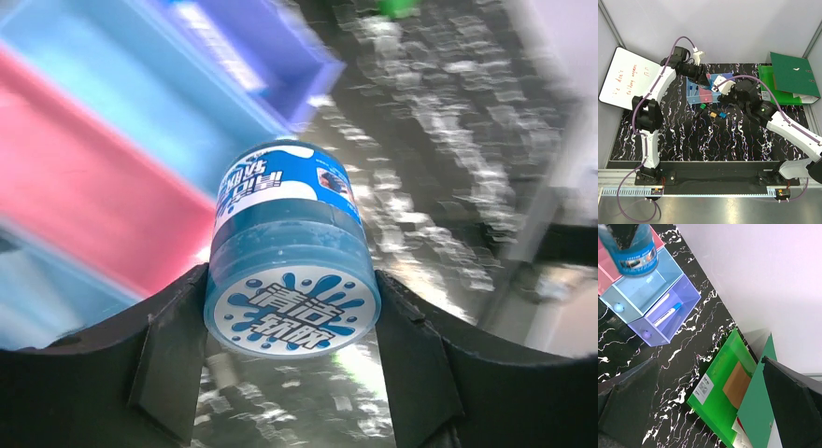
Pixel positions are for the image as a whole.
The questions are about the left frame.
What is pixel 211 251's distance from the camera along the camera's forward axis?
13.6cm

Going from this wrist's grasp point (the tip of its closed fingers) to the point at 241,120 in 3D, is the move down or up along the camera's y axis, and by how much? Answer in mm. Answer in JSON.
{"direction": "up", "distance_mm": 103}

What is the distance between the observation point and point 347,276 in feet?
0.38

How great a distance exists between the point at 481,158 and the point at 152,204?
42.9 centimetres

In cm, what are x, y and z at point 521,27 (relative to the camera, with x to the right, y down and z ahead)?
(33.2, -30.2, 54.0)

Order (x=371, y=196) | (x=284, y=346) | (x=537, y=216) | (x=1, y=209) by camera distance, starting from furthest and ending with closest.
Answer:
(x=537, y=216), (x=371, y=196), (x=1, y=209), (x=284, y=346)

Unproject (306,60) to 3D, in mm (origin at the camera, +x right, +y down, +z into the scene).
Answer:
(5, -138, 298)

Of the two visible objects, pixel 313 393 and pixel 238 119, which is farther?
pixel 313 393

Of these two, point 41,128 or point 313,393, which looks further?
point 313,393

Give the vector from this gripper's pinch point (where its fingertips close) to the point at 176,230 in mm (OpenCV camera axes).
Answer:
(-100, -17, 149)

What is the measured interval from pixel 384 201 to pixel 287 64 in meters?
0.18

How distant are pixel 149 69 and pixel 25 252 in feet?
0.53

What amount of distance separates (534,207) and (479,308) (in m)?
0.20

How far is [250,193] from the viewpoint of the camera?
13.6 cm

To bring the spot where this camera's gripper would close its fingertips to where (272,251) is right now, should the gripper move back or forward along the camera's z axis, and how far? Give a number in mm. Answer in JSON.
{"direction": "back", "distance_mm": 35}

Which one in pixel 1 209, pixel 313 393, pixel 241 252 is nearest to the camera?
pixel 241 252

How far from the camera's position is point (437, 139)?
0.45 meters

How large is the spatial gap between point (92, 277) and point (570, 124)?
741 millimetres

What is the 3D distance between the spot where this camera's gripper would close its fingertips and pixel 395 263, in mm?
296

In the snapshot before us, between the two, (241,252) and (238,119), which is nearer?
(241,252)

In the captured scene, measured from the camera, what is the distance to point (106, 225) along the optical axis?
0.27 meters

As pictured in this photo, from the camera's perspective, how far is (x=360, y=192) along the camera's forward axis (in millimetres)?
396

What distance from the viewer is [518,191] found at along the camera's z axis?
1.781ft

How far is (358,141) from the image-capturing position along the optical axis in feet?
1.29

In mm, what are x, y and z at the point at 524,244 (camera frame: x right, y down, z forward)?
(343, 25, 552)

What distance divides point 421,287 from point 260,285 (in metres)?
0.37

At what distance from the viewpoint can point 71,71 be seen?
0.26 metres
